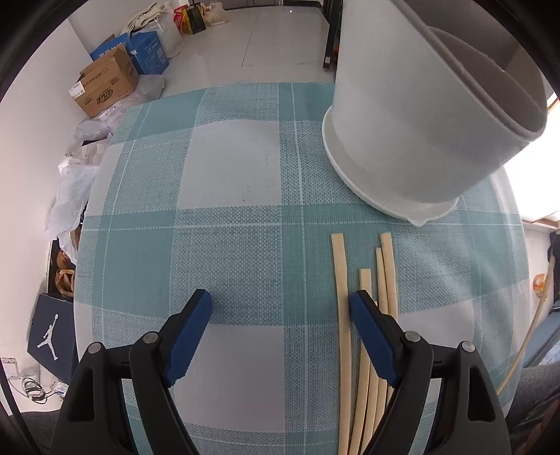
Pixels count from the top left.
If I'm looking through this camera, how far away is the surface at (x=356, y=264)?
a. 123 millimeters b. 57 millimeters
a. 123 millimeters
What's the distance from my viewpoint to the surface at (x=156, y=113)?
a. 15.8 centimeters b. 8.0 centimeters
a. 15.8 centimeters
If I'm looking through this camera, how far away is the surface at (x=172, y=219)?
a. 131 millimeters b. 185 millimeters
a. 131 millimeters
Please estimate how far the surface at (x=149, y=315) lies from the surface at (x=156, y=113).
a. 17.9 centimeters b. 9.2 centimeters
a. 17.9 centimeters
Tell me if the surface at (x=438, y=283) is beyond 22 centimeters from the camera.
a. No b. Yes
a. No
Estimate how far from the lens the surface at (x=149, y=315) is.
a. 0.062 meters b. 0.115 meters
b. 0.115 meters
